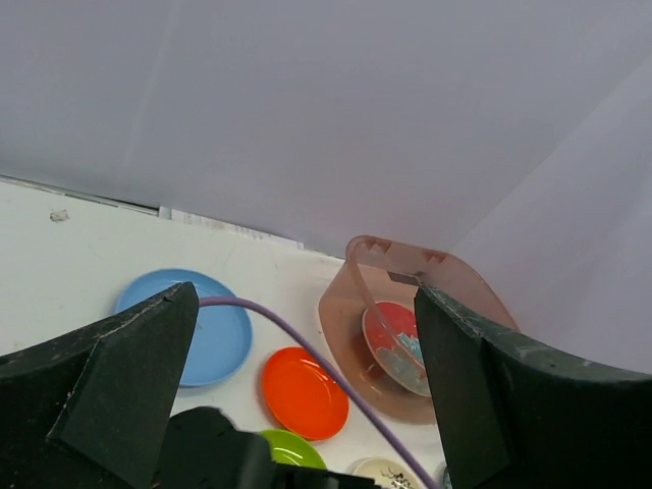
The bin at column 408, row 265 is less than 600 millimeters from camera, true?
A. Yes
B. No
B

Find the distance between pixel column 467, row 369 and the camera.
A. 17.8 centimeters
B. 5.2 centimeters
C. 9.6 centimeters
C

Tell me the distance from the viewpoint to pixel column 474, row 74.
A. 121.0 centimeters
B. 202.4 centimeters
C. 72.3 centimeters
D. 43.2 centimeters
C

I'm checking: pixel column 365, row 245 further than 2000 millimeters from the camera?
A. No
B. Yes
A

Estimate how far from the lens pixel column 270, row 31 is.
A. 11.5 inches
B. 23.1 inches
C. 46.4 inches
B

